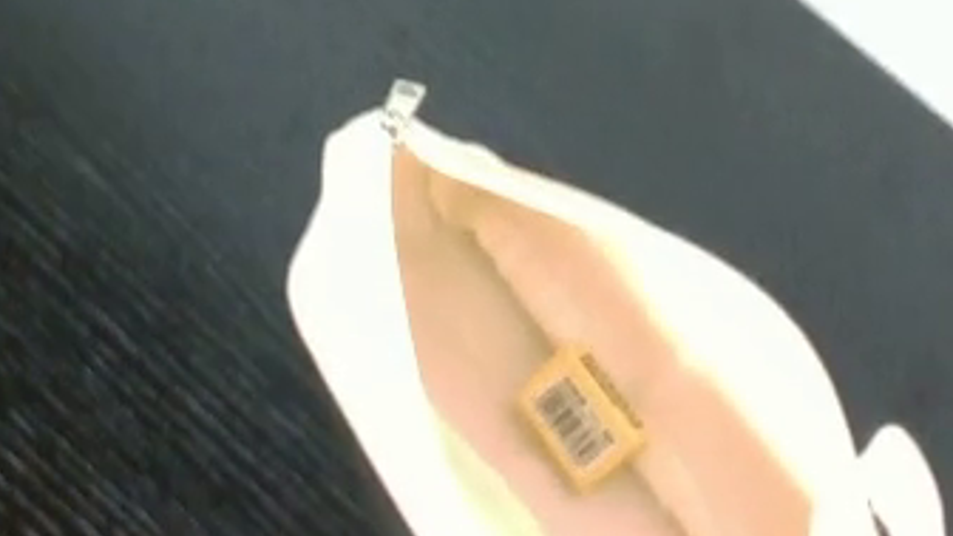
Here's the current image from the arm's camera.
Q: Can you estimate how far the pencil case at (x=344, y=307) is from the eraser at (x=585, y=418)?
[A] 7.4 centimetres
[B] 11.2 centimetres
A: [A] 7.4 centimetres
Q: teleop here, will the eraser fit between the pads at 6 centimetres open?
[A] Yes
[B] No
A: [A] Yes
